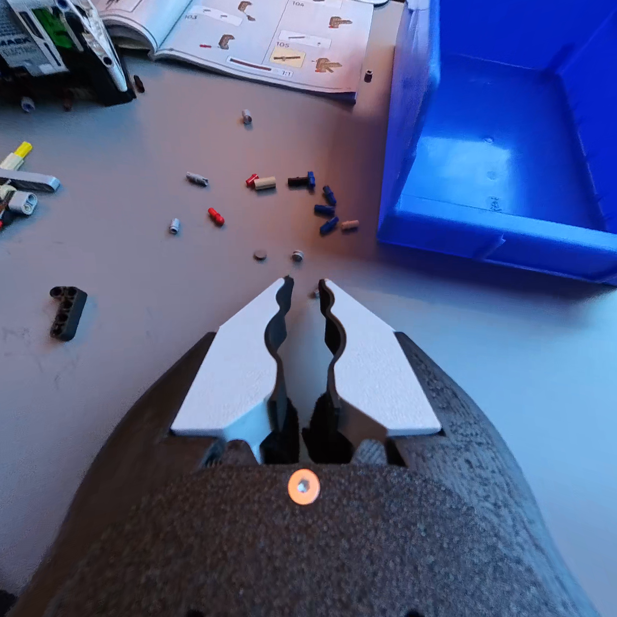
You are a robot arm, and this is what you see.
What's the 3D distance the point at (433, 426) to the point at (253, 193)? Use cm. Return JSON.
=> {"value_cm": 19.4}
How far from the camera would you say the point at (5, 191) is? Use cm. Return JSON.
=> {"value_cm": 16.9}
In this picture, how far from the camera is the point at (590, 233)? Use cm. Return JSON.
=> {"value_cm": 14.2}
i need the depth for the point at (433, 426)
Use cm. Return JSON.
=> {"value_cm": 6.4}
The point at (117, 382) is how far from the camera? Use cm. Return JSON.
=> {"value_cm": 14.5}
